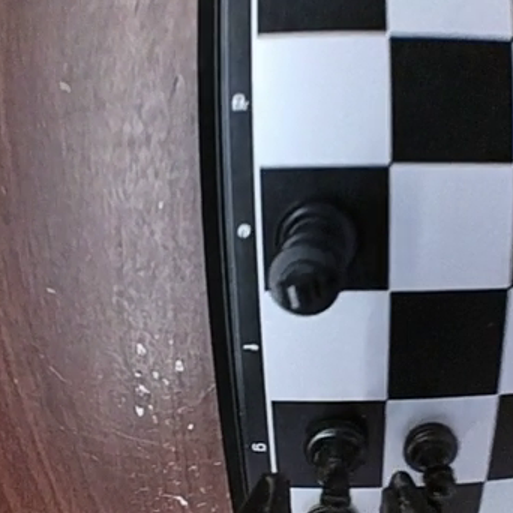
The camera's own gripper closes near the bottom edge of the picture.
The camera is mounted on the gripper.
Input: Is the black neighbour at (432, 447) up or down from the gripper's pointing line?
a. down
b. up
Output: a
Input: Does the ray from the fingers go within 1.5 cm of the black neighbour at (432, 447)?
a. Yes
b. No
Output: b
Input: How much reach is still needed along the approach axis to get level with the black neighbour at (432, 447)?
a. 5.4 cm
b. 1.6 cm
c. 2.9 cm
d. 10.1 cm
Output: c
